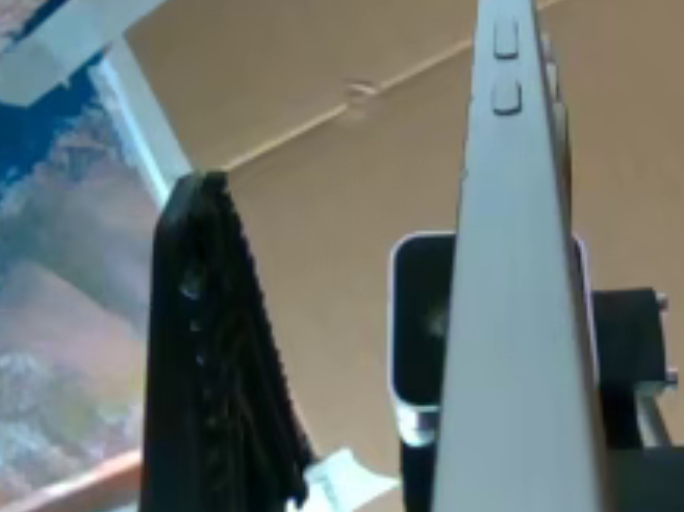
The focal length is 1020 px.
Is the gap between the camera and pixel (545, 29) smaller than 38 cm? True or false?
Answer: false
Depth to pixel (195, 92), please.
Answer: 85.7 cm
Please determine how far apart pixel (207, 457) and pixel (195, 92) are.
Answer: 76.0 cm
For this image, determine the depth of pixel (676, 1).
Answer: 73.2 cm
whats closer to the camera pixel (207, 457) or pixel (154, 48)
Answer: pixel (207, 457)
